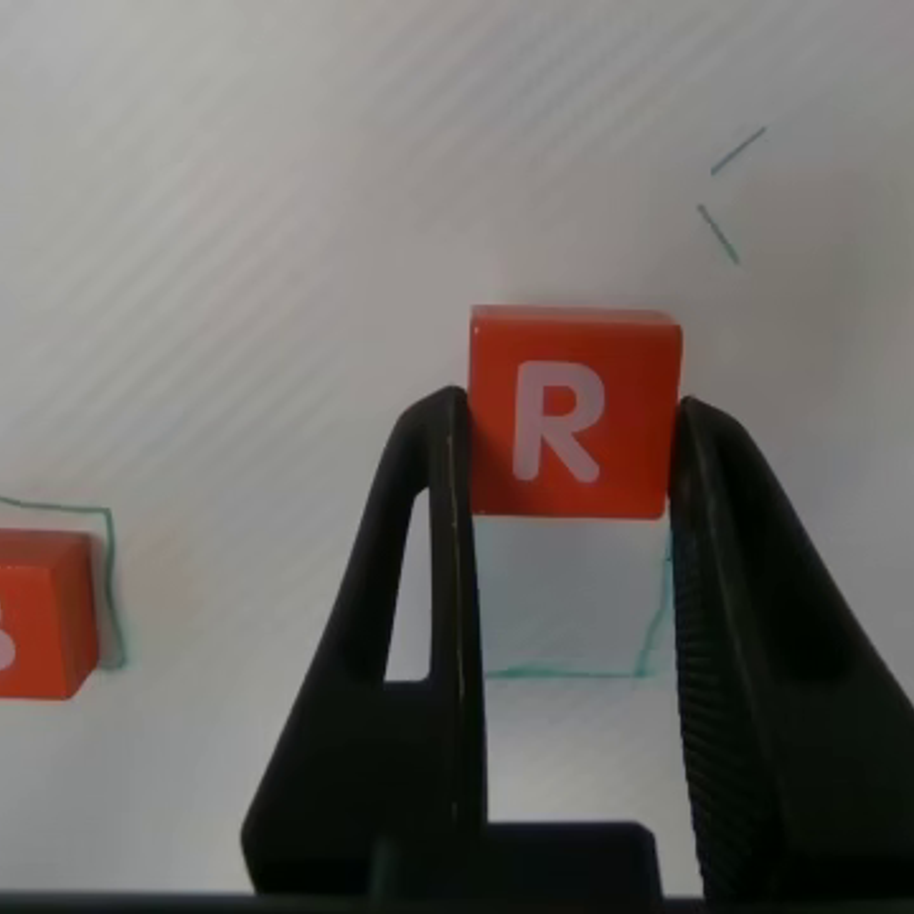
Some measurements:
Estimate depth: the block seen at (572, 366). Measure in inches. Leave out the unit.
4.6

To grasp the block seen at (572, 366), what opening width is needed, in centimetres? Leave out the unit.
3.0

